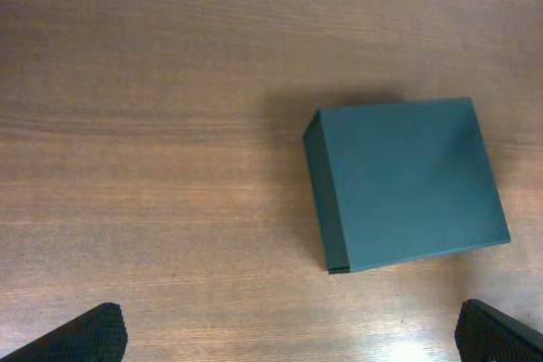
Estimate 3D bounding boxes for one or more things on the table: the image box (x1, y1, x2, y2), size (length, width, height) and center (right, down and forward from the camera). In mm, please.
dark teal box: [303, 98, 510, 273]; [204, 179, 85]; [154, 6, 428] mm

